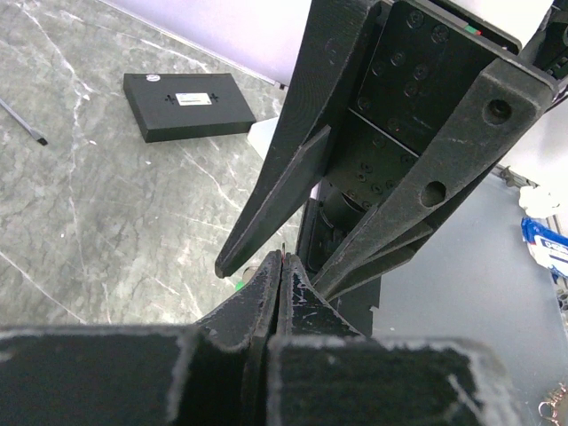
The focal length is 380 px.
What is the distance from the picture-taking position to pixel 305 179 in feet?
0.552

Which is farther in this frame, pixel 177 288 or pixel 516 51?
pixel 177 288

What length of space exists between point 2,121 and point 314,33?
1.478 feet

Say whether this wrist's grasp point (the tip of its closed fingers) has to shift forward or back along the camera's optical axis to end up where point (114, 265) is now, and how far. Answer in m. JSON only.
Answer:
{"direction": "forward", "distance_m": 0.255}

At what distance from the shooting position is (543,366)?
0.568m

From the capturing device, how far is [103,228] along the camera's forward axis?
421 mm

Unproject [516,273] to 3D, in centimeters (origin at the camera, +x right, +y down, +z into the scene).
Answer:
(41.3, 10.8, 65.9)

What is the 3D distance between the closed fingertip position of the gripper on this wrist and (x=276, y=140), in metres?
0.047

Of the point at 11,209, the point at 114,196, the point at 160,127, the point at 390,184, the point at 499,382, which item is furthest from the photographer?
the point at 160,127

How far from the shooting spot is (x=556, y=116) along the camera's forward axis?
863 mm

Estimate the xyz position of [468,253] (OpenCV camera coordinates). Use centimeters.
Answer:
(31.3, 6.9, 63.6)

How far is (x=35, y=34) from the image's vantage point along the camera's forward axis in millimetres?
524

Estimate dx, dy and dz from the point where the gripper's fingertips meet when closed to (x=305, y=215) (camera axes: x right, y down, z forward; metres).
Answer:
(0.030, -0.015, 0.392)

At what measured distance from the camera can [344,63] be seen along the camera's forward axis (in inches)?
5.28

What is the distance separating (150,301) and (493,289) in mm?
527

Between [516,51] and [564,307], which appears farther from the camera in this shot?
[564,307]

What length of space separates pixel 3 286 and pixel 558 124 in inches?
42.73

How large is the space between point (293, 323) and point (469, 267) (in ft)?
2.032

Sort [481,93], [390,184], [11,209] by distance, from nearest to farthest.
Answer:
[481,93] < [390,184] < [11,209]

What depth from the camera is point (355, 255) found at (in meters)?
0.144

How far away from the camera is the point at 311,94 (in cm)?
14.3

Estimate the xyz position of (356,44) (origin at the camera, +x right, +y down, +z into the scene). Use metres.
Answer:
(0.025, -0.058, 0.131)

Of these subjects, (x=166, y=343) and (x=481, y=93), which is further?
(x=481, y=93)

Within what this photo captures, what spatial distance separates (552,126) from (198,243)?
0.894 metres

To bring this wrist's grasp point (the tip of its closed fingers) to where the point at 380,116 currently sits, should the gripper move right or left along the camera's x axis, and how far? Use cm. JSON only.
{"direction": "right", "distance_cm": 4.0}

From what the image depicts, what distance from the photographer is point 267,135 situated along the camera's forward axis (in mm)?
564

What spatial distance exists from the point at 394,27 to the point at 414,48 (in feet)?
0.033
